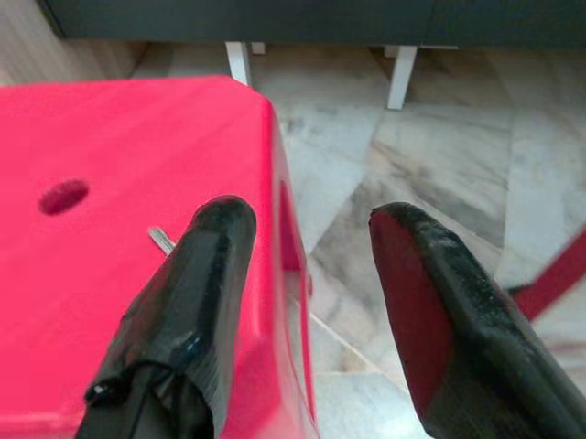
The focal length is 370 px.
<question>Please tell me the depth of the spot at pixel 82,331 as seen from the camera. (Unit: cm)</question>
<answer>Maybe 17.6cm.</answer>
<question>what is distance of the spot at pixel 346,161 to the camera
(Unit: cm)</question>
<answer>It's roughly 84.2cm from the lens.</answer>
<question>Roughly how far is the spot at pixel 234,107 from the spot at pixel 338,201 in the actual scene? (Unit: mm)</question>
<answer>I get 510mm.</answer>
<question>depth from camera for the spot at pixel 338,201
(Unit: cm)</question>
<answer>About 77.9cm.</answer>
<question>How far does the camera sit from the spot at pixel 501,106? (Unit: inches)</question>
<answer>Roughly 36.6in.</answer>
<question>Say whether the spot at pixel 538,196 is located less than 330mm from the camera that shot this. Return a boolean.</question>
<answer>false</answer>
